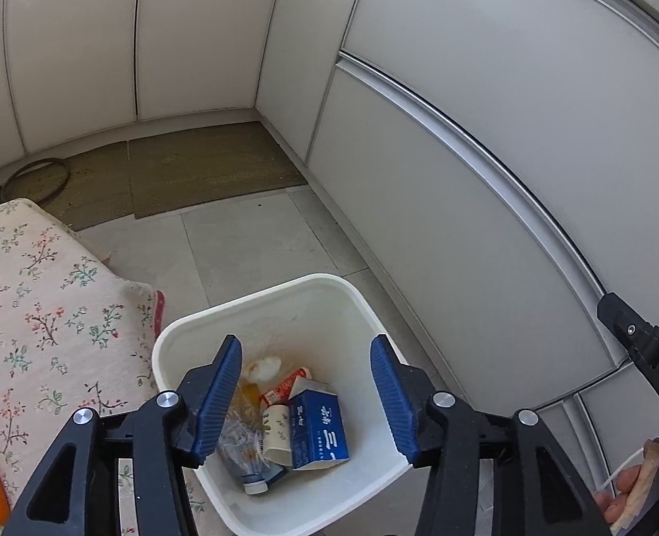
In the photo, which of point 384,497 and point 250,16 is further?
point 250,16

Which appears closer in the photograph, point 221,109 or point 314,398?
point 314,398

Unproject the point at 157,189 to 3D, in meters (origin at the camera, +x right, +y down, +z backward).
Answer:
(-0.458, -0.213, -0.688)

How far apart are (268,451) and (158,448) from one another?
0.36 metres

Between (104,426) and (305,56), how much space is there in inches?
31.36

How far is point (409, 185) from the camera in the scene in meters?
0.49

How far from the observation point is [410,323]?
615 millimetres

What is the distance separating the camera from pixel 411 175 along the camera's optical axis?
483 millimetres

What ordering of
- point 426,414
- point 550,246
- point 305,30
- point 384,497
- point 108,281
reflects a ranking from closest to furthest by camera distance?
1. point 426,414
2. point 108,281
3. point 550,246
4. point 384,497
5. point 305,30

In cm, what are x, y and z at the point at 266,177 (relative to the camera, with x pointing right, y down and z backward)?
(-18.0, -26.2, -82.8)

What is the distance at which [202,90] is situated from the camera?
765 millimetres

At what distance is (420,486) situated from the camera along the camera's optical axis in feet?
1.46

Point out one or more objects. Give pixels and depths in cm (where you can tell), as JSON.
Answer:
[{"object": "white wad", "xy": [267, 367], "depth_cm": 45.1}, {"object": "floral cloth", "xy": [17, 316]}, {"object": "paper cup", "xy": [279, 432], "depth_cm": 36.4}, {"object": "clear plastic bottle", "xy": [240, 452]}, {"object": "brown mat", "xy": [192, 170], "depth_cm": 76.3}, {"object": "white trash bin", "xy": [260, 301], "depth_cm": 29.7}]

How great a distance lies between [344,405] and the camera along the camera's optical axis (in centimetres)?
42.1

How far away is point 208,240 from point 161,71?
0.55 metres

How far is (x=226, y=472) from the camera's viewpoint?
1.061 feet

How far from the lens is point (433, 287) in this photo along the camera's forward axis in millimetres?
511

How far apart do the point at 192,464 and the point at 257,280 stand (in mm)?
578
